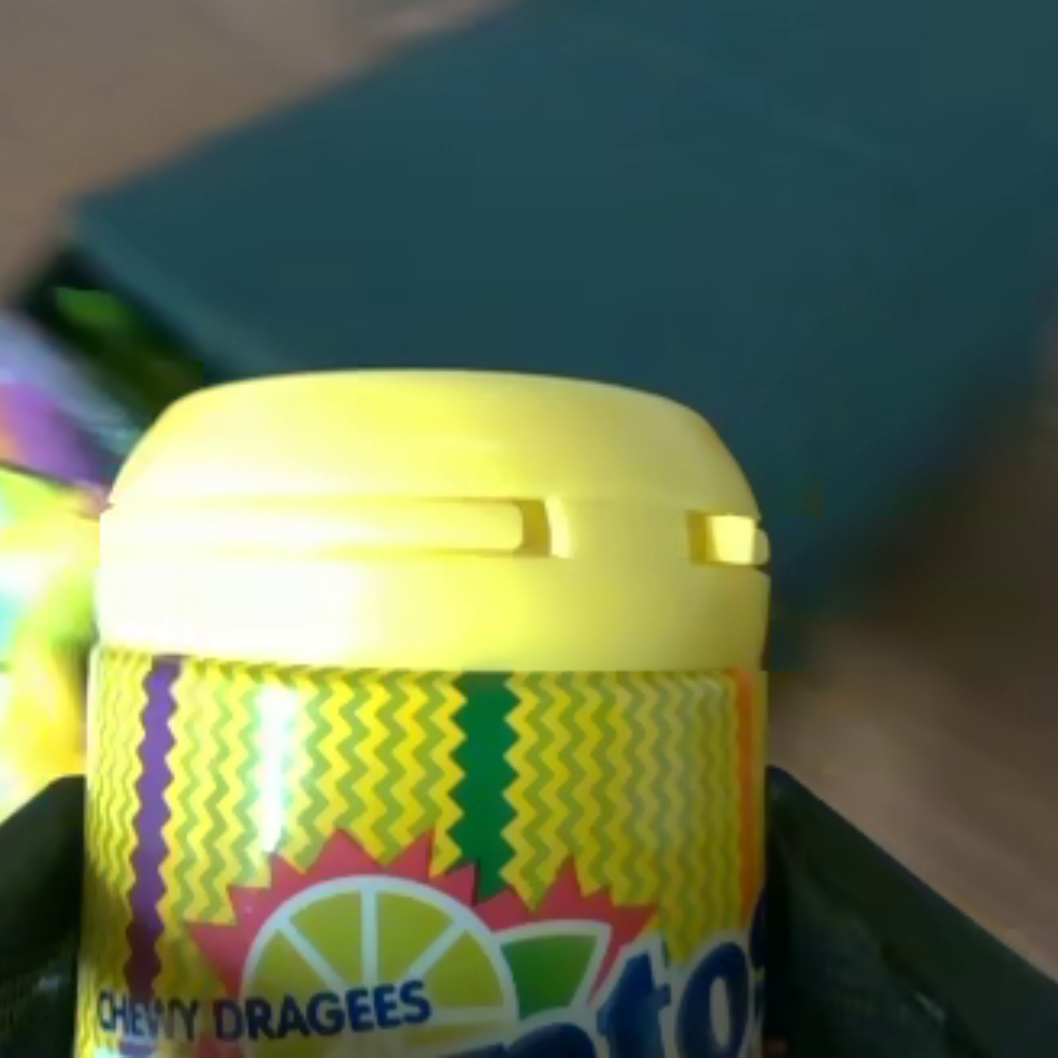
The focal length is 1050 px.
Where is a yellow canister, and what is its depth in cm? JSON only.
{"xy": [427, 704], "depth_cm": 6.3}
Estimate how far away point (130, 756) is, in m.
0.07
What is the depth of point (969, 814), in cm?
23.1
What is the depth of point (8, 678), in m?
0.23
